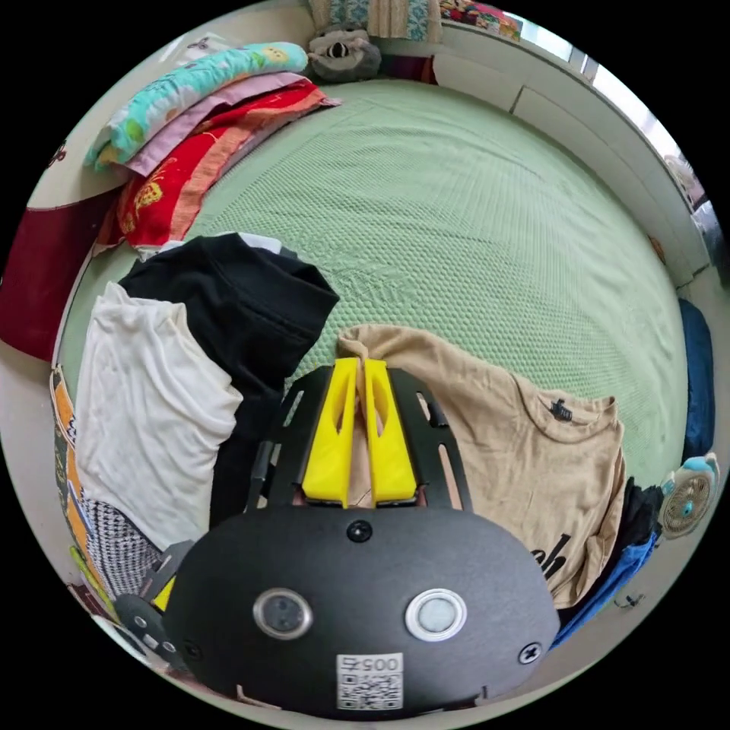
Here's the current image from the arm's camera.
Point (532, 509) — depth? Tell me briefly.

Approximately 19.0 centimetres.

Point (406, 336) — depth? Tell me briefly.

Approximately 19.6 centimetres.

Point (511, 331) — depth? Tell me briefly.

Approximately 21.6 centimetres.

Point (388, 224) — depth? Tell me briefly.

Approximately 23.9 centimetres.

